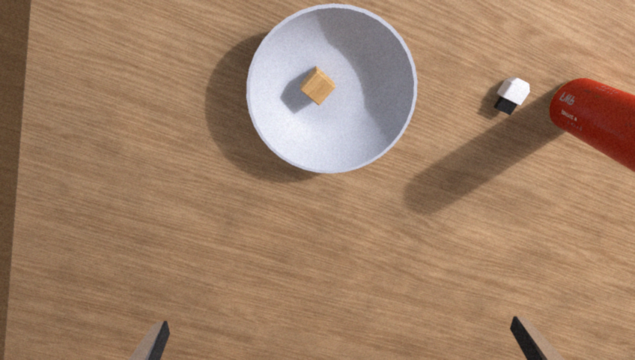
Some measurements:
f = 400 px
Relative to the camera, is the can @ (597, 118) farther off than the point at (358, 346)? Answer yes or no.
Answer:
No.
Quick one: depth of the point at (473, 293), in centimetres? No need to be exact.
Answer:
Somewhere near 53 centimetres.
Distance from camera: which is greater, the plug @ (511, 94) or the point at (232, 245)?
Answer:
The point at (232, 245) lies farther out.
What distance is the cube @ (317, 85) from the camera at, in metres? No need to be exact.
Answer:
0.37 metres, roughly.
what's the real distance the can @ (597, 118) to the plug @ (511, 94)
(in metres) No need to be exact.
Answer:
Somewhere around 0.08 metres.
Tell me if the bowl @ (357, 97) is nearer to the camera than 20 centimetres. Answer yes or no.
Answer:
No.
